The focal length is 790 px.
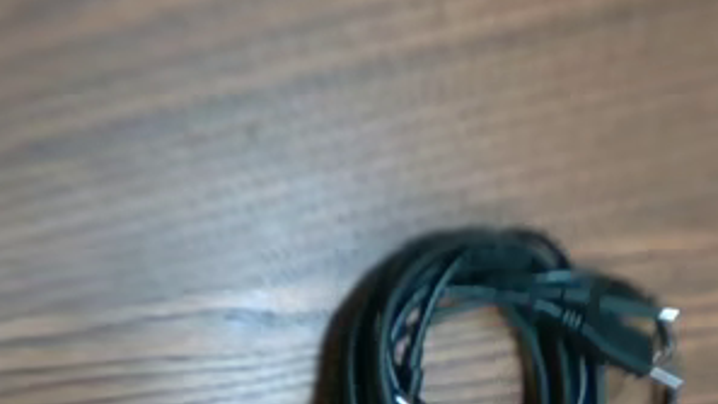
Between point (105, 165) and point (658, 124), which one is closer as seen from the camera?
point (105, 165)

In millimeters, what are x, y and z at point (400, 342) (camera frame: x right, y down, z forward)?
(14, 48, 268)

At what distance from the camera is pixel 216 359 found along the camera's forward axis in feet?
0.88

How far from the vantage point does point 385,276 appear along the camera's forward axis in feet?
0.89

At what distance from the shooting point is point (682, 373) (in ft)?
1.03

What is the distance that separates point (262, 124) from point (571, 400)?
150 millimetres

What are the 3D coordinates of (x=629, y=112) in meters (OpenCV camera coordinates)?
(0.115, -0.038, 0.338)

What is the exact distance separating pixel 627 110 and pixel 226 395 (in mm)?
205

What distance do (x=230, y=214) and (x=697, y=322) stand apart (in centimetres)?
19.3

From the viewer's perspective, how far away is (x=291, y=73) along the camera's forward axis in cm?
30.2

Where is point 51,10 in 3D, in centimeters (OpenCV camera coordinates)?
(-11.1, -6.9, 28.3)

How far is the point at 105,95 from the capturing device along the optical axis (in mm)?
280

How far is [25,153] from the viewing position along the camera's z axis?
0.27 metres

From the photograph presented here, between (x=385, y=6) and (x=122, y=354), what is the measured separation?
0.555 feet

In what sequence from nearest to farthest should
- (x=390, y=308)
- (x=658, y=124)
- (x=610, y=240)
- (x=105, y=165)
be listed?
(x=390, y=308) → (x=105, y=165) → (x=610, y=240) → (x=658, y=124)

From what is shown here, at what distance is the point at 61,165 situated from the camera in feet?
0.89

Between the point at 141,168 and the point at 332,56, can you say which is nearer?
the point at 141,168

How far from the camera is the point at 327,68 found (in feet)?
1.00

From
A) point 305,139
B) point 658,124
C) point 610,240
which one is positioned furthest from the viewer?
point 658,124

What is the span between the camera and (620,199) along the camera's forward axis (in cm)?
32.6

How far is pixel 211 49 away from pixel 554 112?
0.14 meters

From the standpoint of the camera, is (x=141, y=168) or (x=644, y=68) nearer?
(x=141, y=168)

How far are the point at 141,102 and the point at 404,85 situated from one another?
10.2cm
